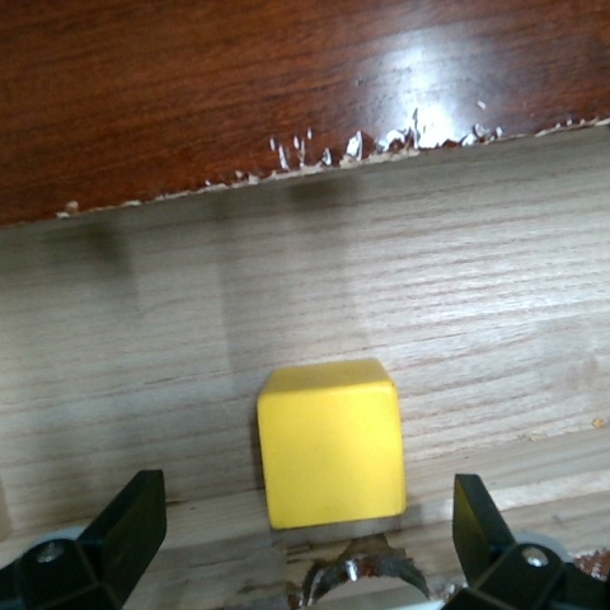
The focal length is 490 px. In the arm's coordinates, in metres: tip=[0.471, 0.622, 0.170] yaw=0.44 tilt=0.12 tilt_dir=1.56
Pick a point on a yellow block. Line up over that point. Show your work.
Yellow block: at (331, 432)
Spot straight below the gripper: (314, 471)
Offset right in the picture ≈ 0.006 m
Offset up in the picture ≈ 0.014 m
Picture right, in the arm's axes = (cos(yaw), sin(yaw)) = (cos(0.44), sin(0.44)) = (0.905, 0.426)
Picture up, in the arm's axes = (-sin(yaw), cos(yaw)) = (-0.426, 0.905)
Move = offset right × picture right + offset up × picture up = 0.006 × (0.905, 0.426) + 0.014 × (-0.426, 0.905) = (-0.001, 0.015) m
Goal = tip + move = (0.471, 0.622) + (-0.001, 0.015) = (0.470, 0.637) m
Length of the move = √((-0.001)² + 0.015²) = 0.015 m
Lined up before the move (within 0.02 m)? 0.015 < 0.02, so yes
